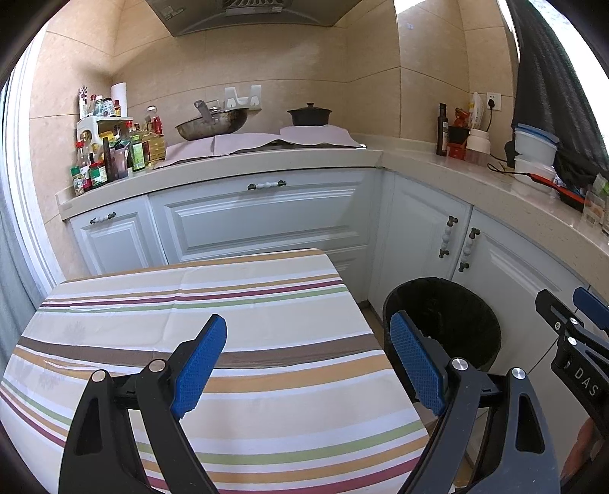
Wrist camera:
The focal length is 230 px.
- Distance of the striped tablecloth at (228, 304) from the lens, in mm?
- 349 millimeters
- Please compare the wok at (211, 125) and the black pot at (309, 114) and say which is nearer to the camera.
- the wok
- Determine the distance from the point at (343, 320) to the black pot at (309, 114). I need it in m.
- 0.851 meters
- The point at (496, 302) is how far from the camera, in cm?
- 39.4 centimeters
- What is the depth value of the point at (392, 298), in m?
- 0.464 meters
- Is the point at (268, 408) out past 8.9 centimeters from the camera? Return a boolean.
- true
